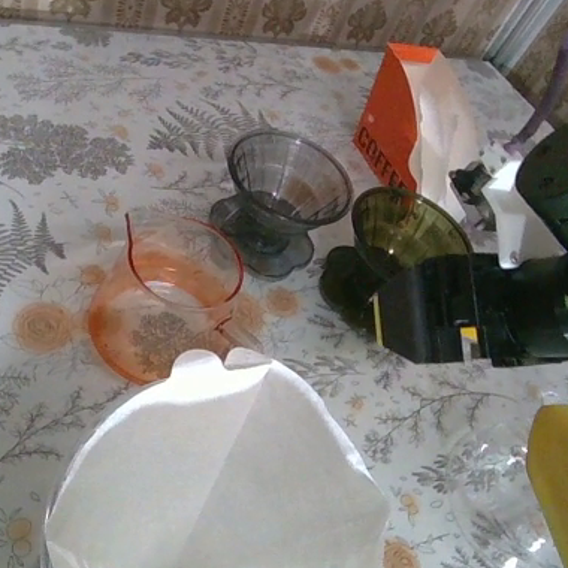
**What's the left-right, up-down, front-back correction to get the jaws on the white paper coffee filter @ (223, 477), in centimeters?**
0.4 left / 11.2 down / 8.8 forward

